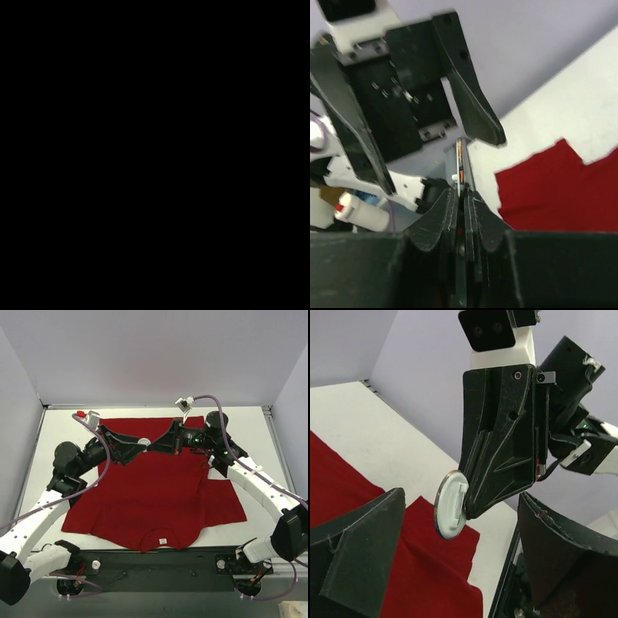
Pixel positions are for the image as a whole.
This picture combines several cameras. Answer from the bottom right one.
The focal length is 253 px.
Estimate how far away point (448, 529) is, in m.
0.152
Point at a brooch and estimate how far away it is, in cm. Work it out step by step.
Pixel: (450, 515)
Endpoints: (448, 539), (452, 470)
Size in the image = sqrt((452 - 448)**2 + (539 - 470)**2) = 69 px
True size ~ 4.2 cm
Depth = focal length * true size / size in the image = 253 * 4.2 / 69 = 15.4 cm
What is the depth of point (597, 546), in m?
0.071
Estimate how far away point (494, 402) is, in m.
0.212
